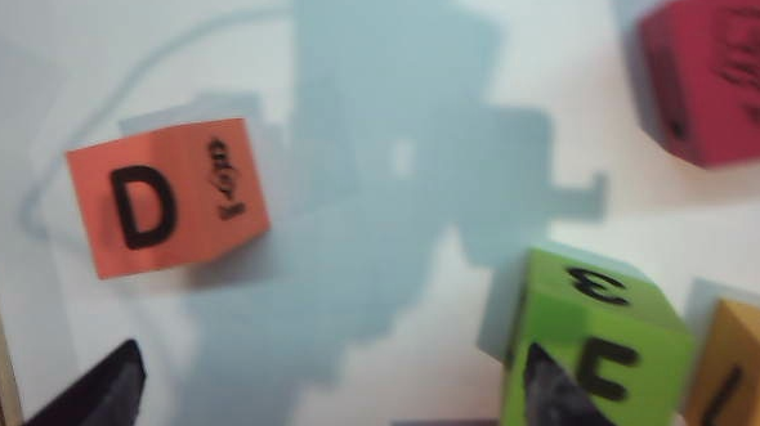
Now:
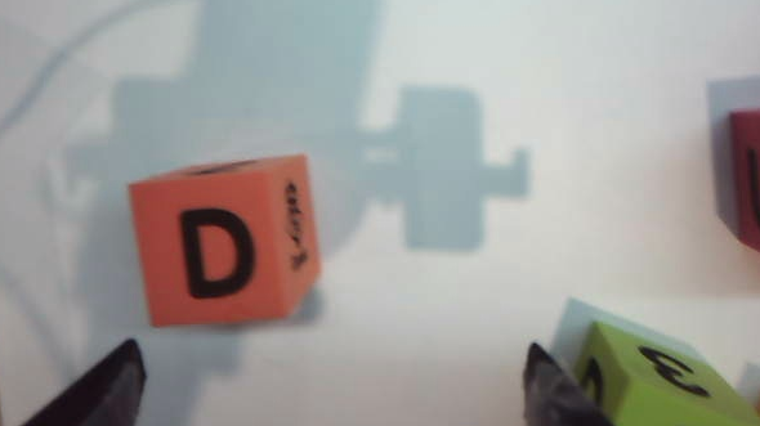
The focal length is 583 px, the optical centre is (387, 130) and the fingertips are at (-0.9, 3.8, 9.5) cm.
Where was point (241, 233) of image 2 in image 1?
[163, 187]
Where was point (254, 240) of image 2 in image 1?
[175, 192]
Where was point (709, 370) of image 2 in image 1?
[646, 286]
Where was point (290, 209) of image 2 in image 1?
[216, 164]
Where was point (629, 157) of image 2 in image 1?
[544, 79]
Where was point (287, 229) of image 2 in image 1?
[213, 182]
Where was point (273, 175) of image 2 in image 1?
[190, 133]
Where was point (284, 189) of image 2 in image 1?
[206, 146]
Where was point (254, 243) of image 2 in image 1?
[175, 196]
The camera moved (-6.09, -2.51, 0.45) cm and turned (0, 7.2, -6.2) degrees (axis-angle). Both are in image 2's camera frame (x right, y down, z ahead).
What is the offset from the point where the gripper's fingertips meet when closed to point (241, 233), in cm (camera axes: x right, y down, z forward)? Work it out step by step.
Same point in image 1: (163, 187)
Lens distortion: small
With the camera's turn undone = (163, 187) rotated by (0, -7.2, 6.2) degrees = (69, 160)
Shift in x = 69 - 241 = -172 px
Pixels from centre = 69 - 387 = -318 px
Depth = (focal length * move right - pixels from centre * move ahead) / shift = (583 * (-6.09) - (-318) * 0.45) / (-172) = (-3550.47 - (-143.1)) / (-172) = -3407.37 / (-172) = 19.8 cm
Right of the camera = (x - centre x) * depth / focal length = (241 - 387) * 19.8 / 583 = -5.0 cm
Down from the camera = (y - centre y) * depth / focal length = (233 - 130) * 19.8 / 583 = 3.5 cm
From the fingertips = (right, down, depth) - fingertips = (-5.0, 3.5, 19.8) - (-0.9, 3.8, 9.5) = (-4.1, -0.3, 10.3) cm
Is that point where the fingertips would close? no
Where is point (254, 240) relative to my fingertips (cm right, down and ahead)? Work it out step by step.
Same point in image 1: (175, 192)
Lens distortion: small
With the camera's turn undone = (175, 192) rotated by (0, -7.2, 6.2) degrees = (82, 167)
Shift in x = 82 - 254 = -172 px
Pixels from centre = 82 - 387 = -305 px
Depth = (focal length * move right - pixels from centre * move ahead) / shift = (583 * (-6.09) - (-305) * 0.45) / (-172) = (-3550.47 - (-137.25)) / (-172) = -3413.22 / (-172) = 19.8 cm
Right of the camera = (x - centre x) * depth / focal length = (254 - 387) * 19.8 / 583 = -4.5 cm
Down from the camera = (y - centre y) * depth / focal length = (240 - 130) * 19.8 / 583 = 3.7 cm
From the fingertips = (right, down, depth) - fingertips = (-4.5, 3.7, 19.8) - (-0.9, 3.8, 9.5) = (-3.6, -0.1, 10.3) cm
Is that point where the fingertips would close? no
